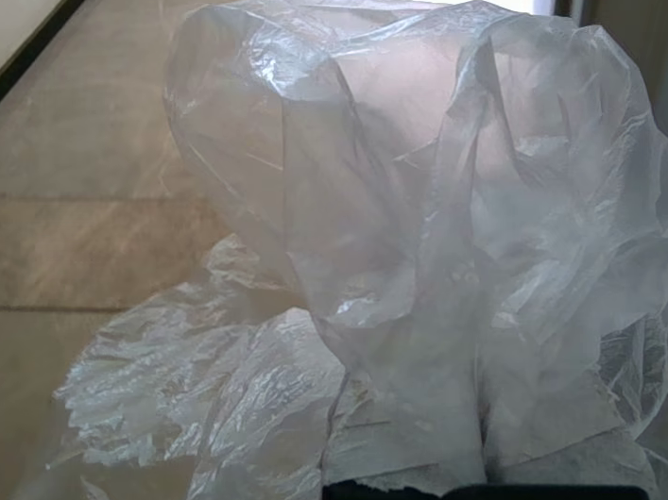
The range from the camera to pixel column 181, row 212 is 1.1 m.
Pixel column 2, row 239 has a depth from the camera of 1.2 m.
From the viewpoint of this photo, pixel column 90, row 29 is 1.6 m away.
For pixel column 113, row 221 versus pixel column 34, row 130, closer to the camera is pixel column 113, row 221.
